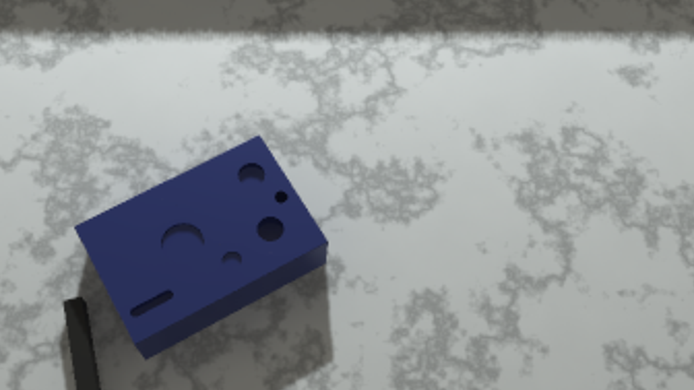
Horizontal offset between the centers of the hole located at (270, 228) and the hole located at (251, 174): 5.4cm
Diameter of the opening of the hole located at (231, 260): 1.6cm
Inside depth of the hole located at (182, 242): 0.3cm
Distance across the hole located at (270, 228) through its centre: 2.3cm
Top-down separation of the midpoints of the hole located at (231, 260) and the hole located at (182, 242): 4.4cm
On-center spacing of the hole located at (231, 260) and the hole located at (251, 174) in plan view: 8.1cm
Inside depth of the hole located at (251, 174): 0.7cm
